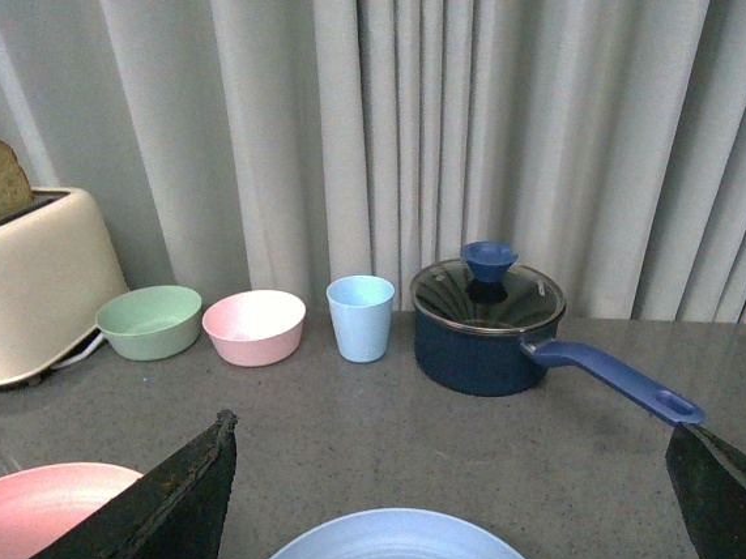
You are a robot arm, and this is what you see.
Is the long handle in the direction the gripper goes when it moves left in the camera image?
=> no
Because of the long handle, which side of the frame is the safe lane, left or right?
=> left
